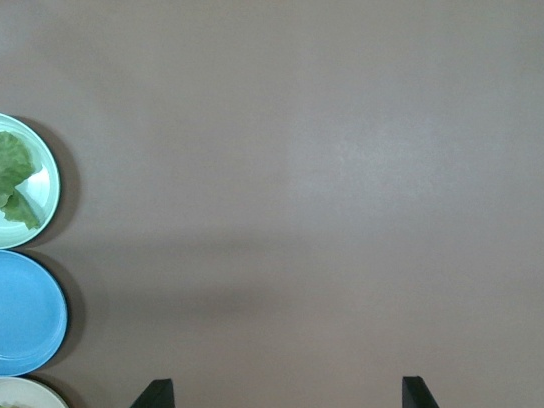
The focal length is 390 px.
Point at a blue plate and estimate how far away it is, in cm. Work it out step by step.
Position in the image: (29, 304)
Endpoints: (30, 259), (30, 371)
Span in pixels = 371 - 259 = 112 px
Real span: about 17.5 cm
Depth = focal length * real span / span in pixels = 390 * 17.5 / 112 = 60.9 cm
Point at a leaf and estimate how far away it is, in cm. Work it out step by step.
Position in the image: (18, 210)
Endpoints: (7, 219), (29, 206)
Span in pixels = sqrt((29 - 7)^2 + (219 - 206)^2) = 26 px
Real span: about 3.6 cm
Depth = focal length * real span / span in pixels = 390 * 3.6 / 26 = 54.0 cm
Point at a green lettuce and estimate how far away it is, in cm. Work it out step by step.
Position in the image: (14, 167)
Endpoints: (10, 133), (16, 221)
Span in pixels = sqrt((16 - 10)^2 + (221 - 133)^2) = 88 px
Real span: about 12.7 cm
Depth = focal length * real span / span in pixels = 390 * 12.7 / 88 = 56.3 cm
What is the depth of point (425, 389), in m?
0.136
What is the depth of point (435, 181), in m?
0.601
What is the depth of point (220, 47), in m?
0.568
